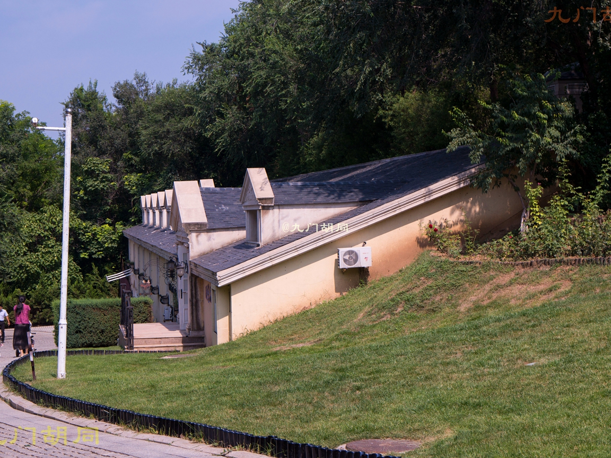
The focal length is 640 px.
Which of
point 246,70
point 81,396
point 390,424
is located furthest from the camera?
point 246,70

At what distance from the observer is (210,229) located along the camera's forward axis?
21854 mm

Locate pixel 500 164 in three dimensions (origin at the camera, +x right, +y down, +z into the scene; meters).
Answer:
(5.61, -1.85, 18.28)

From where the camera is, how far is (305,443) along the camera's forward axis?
712 cm

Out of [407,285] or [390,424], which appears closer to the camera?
[390,424]

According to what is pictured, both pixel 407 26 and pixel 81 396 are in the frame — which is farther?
pixel 407 26

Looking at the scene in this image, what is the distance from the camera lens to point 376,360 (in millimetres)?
11543

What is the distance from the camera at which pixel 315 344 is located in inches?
597

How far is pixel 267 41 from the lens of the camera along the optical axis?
4220cm

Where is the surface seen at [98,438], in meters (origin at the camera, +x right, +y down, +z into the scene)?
(-2.90, 2.94, 9.02)

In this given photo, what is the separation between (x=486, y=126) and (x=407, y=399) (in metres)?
21.0

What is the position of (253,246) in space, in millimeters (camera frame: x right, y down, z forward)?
(-1644, 543, 20155)

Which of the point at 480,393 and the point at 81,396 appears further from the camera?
the point at 81,396

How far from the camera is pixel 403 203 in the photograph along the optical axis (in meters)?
18.9

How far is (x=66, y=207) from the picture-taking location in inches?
553

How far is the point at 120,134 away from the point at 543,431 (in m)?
56.4

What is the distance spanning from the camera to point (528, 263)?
588 inches

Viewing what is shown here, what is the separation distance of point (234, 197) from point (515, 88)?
436 inches

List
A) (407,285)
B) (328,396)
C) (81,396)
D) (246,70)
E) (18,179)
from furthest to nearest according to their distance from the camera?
(18,179) → (246,70) → (407,285) → (81,396) → (328,396)

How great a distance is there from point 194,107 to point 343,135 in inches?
654

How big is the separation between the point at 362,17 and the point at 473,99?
35.0ft

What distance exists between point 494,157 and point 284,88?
25.4 metres

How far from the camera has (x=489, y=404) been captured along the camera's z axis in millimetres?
8079
